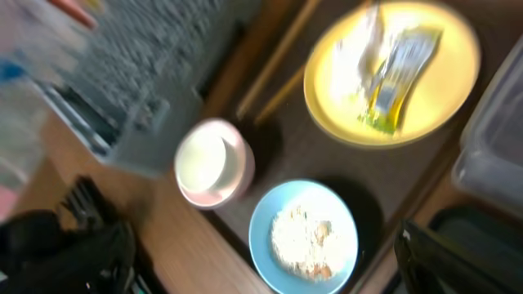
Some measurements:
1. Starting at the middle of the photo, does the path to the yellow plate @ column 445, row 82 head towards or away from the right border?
towards
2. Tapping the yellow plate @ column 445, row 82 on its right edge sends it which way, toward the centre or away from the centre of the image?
toward the centre
